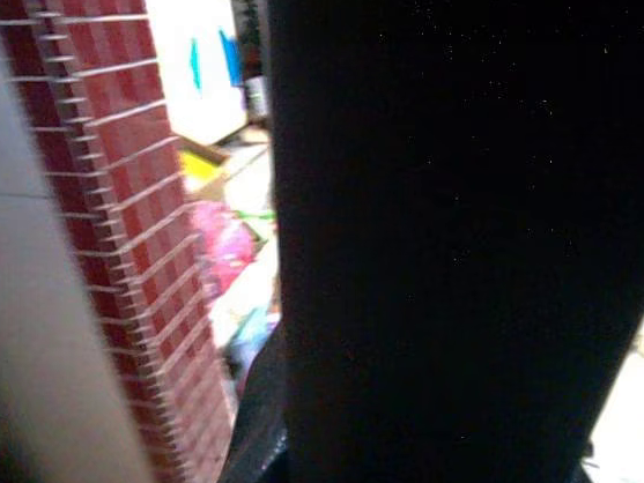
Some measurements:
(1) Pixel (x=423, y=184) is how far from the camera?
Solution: 5.7 cm or so.
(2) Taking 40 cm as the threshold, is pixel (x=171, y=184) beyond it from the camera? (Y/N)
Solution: Y.
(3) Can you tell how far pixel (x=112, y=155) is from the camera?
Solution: About 52.1 cm.
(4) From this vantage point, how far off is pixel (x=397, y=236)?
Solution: Roughly 6.0 cm.
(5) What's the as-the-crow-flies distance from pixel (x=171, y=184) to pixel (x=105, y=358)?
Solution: Roughly 25.7 cm in a straight line.
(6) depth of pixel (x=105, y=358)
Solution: It's 65.4 cm away.
